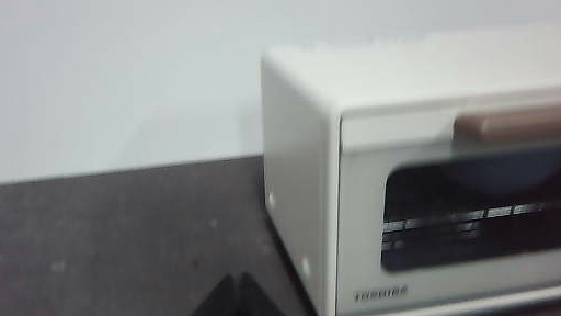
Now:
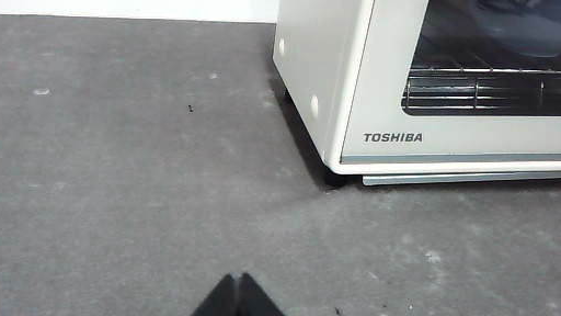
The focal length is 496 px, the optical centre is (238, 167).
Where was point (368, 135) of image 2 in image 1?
[358, 294]
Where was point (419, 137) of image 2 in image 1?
[403, 291]
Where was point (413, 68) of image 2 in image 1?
[386, 234]
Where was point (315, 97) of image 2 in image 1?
[305, 258]
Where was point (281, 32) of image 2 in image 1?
[268, 181]
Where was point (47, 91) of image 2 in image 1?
[63, 264]
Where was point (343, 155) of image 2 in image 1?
[338, 315]
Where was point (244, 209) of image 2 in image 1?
out of view
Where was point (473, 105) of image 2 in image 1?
[447, 257]
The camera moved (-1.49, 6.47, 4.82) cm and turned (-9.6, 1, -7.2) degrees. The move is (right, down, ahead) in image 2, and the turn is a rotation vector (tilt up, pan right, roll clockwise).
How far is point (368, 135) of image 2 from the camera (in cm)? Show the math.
In image 1: (358, 294)
Lens distortion: small
Without the rotation = (358, 294) rotated by (9.6, -1, 7.2) degrees = (334, 221)
Disparity in y = 221 - 135 = 86 px
Pixels from centre = 221 - 167 = 54 px
Depth = (focal length * move down - pixels from centre * move ahead) / disparity = (496 * 6.47 - 54 * 4.82) / 86 = (3209.12 - 260.28) / 86 = 2948.84 / 86 = 34.3 cm
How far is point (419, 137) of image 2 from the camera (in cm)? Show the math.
In image 1: (403, 291)
Lens distortion: small
Without the rotation = (403, 291) rotated by (9.6, -1, 7.2) degrees = (378, 224)
Disparity in y = 224 - 137 = 87 px
Pixels from centre = 224 - 167 = 57 px
Depth = (focal length * move down - pixels from centre * move ahead) / disparity = (496 * 6.47 - 57 * 4.82) / 87 = (3209.12 - 274.74) / 87 = 2934.38 / 87 = 33.7 cm
